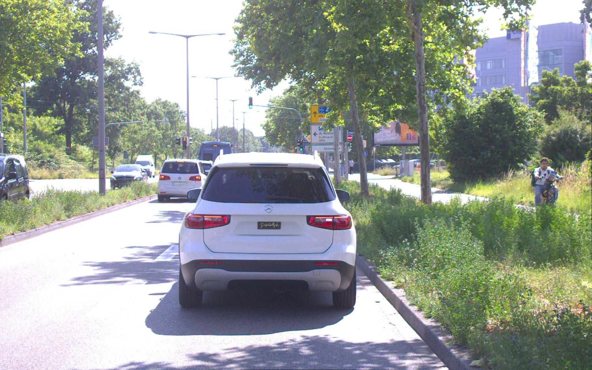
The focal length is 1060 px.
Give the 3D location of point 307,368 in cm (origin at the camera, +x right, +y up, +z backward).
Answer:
(10, -139, -790)

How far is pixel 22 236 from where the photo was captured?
64.5 ft

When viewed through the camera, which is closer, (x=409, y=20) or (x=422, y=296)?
(x=422, y=296)

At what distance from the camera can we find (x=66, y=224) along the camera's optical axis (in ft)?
76.8

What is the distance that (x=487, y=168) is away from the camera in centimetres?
5467

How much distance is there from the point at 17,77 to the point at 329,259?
52.5m

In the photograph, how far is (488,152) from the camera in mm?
54940

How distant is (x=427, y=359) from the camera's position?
8.32m

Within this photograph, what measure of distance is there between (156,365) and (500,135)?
47.3m

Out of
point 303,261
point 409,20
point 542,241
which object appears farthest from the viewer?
point 409,20

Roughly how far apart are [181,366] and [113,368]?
50cm

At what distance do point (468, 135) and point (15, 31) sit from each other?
23369 mm

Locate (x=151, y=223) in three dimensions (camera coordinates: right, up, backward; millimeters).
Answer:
(-3472, -1026, -25760)

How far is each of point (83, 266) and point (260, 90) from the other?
170ft

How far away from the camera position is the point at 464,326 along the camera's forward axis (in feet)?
27.2

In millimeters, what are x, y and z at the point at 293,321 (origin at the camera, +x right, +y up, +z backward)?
(-4, -1356, -10308)

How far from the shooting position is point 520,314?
8.67m

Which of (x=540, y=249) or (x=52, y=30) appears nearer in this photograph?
(x=540, y=249)

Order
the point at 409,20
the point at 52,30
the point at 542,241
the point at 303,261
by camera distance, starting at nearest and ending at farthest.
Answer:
the point at 303,261 → the point at 542,241 → the point at 409,20 → the point at 52,30

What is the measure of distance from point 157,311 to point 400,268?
3399 mm

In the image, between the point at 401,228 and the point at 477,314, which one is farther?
the point at 401,228

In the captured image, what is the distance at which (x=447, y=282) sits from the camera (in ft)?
38.5

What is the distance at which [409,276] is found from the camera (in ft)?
41.2
